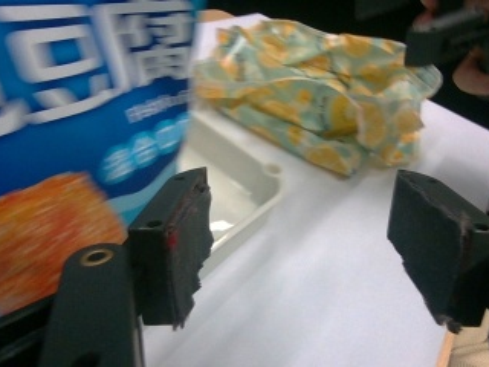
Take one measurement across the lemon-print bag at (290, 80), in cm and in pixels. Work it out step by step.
Real size ≈ 22.4 cm
Edge pixels: (212, 54), (422, 126)
Size in the image = √((422 − 212)² + (126 − 54)²) = 222 px
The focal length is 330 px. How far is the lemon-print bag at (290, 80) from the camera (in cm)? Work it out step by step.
Depth = focal length × real size / size in the image = 330 × 22.4 / 222 = 33.3 cm
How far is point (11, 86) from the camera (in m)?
0.104
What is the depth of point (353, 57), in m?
0.483
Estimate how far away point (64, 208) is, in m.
0.131
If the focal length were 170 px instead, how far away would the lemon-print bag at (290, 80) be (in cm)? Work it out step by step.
Depth = focal length × real size / size in the image = 170 × 22.4 / 222 = 17.2 cm
